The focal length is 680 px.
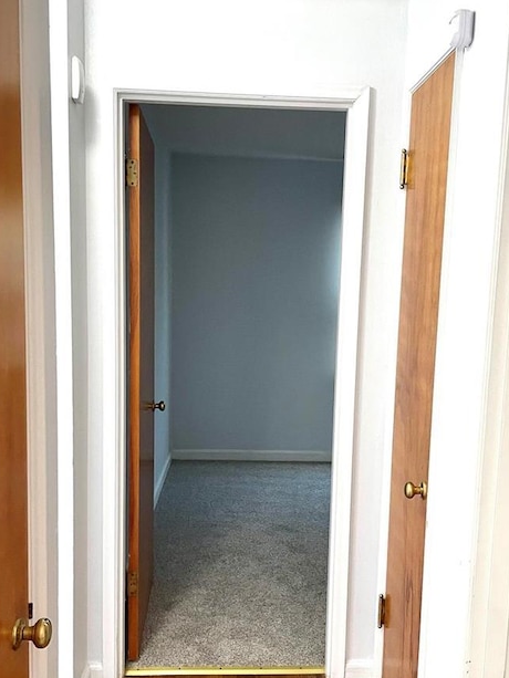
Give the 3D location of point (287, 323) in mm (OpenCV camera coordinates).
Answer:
(262, -120, 5415)

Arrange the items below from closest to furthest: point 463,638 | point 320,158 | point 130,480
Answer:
point 463,638 < point 130,480 < point 320,158

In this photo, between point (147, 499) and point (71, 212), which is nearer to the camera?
point (71, 212)

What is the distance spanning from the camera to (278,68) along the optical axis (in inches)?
88.3

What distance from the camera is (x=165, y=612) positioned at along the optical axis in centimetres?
291

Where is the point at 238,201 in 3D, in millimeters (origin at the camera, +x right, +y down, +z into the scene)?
(-120, -1050, 5310)

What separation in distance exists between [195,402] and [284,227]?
5.09 feet

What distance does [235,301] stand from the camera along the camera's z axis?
17.6ft

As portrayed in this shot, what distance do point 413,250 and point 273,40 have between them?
820 millimetres

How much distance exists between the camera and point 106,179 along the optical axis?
89.2 inches

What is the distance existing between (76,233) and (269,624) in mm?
1790

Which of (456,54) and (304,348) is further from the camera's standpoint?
(304,348)

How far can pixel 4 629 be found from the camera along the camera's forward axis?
0.85 meters

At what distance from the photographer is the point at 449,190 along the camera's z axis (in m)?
1.71

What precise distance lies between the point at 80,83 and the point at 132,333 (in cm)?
83

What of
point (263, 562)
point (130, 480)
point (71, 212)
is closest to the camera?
point (71, 212)

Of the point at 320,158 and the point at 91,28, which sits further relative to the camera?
the point at 320,158

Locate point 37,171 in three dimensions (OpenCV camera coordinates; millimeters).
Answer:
(-311, -238, 1004)

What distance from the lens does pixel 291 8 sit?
222cm

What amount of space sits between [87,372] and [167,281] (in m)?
2.90

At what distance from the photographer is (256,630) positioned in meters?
2.77

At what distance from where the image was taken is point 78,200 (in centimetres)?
216

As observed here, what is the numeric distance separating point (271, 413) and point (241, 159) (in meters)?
1.99
